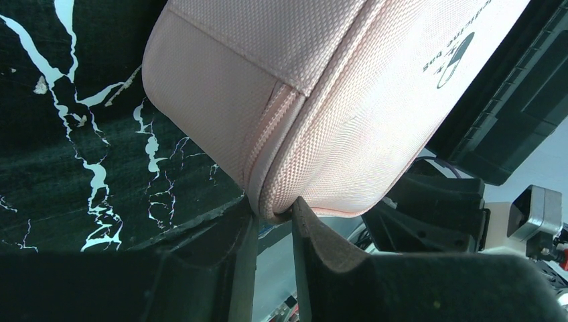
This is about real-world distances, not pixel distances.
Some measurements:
<question>Between the spot at column 334, row 15 and the spot at column 286, row 298, what's the distance?</question>
<answer>The distance of the spot at column 334, row 15 from the spot at column 286, row 298 is about 0.80 meters.</answer>
<question>Between the spot at column 155, row 187 and the spot at column 279, row 251, what's the distance?</question>
<answer>The distance of the spot at column 155, row 187 from the spot at column 279, row 251 is about 0.33 meters.</answer>
<question>Between the spot at column 390, row 81 and the spot at column 29, row 179, what's the distance?</question>
<answer>The distance of the spot at column 390, row 81 from the spot at column 29, row 179 is about 0.18 meters.</answer>
<question>how far away is the spot at column 155, row 187 from the camera in this shot</question>
<answer>The spot at column 155, row 187 is at a depth of 0.20 meters.</answer>
<question>Ranking the spot at column 334, row 15 and the spot at column 29, row 179 by distance from the camera, which comes out farther?</question>
<answer>From the camera's viewpoint, the farther of the spot at column 334, row 15 and the spot at column 29, row 179 is the spot at column 29, row 179.</answer>
<question>Depth reading at the spot at column 337, row 239?</question>
<answer>The camera is separated from the spot at column 337, row 239 by 0.09 meters.</answer>
<question>Tell me how much more distant the spot at column 286, row 298 is than the spot at column 390, row 81.</question>
<answer>Seen from the camera, the spot at column 286, row 298 lies further off than the spot at column 390, row 81 by about 0.66 meters.</answer>
<question>Find the depth of the spot at column 279, row 251.</question>
<answer>The z-distance from the camera to the spot at column 279, row 251 is 0.49 meters.</answer>
